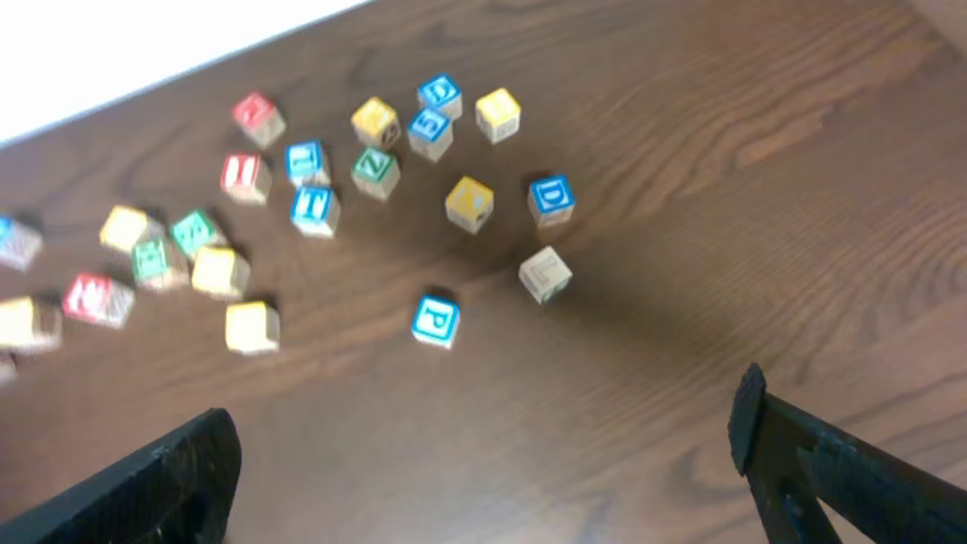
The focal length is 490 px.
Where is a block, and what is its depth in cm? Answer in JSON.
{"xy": [257, 114], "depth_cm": 44.0}
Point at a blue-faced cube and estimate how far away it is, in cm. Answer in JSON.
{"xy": [318, 204], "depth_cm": 40.7}
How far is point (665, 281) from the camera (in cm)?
41.3
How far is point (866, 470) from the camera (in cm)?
6.7
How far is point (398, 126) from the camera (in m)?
0.450
